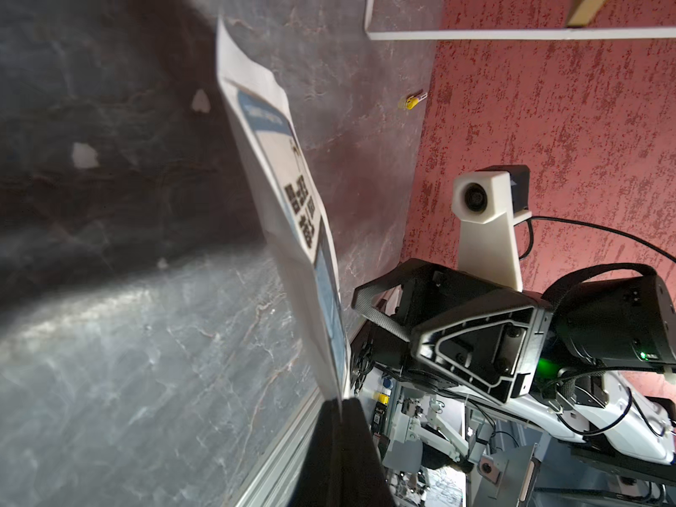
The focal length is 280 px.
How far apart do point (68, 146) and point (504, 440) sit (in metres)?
1.012

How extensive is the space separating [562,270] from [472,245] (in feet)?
1.878

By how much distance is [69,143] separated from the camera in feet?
0.266

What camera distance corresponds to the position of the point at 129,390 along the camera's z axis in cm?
11.3

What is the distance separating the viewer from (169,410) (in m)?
0.134

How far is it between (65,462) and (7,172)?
9.0cm

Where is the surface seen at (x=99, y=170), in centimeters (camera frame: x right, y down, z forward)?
(-7.4, -2.4, 8.9)

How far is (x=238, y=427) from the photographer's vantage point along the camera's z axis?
19.0 cm

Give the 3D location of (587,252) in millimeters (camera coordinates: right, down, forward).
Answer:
(541, -2, 610)

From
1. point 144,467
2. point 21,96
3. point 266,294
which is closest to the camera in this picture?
point 21,96

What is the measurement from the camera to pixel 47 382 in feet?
0.289

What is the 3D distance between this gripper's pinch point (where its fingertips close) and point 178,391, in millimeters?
88

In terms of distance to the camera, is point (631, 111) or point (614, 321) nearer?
point (614, 321)

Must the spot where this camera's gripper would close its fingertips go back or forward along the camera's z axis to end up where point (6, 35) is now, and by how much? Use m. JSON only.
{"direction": "back", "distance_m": 0.029}

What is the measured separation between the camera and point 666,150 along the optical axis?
0.528 metres

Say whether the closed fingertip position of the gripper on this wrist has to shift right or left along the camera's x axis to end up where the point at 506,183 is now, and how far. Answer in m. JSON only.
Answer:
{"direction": "right", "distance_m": 0.114}

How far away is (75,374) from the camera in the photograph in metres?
0.095

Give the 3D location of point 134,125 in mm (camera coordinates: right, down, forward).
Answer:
(-68, -40, 95)

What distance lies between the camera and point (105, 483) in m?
0.112

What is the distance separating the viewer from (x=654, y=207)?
0.552 m

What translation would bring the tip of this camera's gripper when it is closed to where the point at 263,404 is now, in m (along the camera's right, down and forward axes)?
(-0.057, 0.057, 0.122)

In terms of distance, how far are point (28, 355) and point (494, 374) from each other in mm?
215

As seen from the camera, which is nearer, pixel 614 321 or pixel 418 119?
pixel 614 321

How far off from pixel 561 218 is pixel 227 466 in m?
0.674

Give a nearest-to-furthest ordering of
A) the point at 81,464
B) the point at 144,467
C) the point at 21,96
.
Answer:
the point at 21,96
the point at 81,464
the point at 144,467

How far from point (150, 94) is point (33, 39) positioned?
0.029 meters

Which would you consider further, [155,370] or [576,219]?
[576,219]
